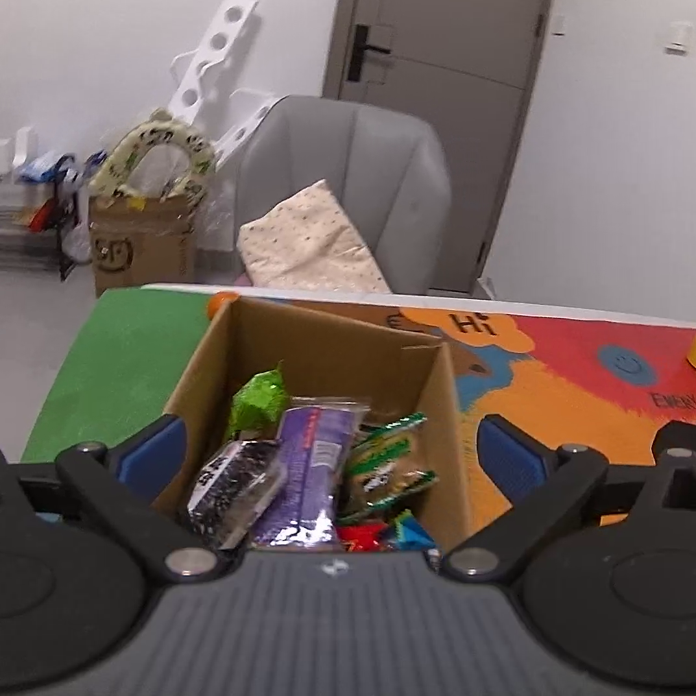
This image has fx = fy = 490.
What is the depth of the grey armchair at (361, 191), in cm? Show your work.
True size: about 45.6 cm
Opposite edges: (242, 157), (447, 217)
Size in the image = sqrt((447 - 242)^2 + (217 - 157)^2) = 214 px
Depth = focal length * true size / size in the image = 490 * 45.6 / 214 = 104.4 cm
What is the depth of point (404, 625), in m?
0.05
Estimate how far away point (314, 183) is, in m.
1.07
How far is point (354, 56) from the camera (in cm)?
170.1
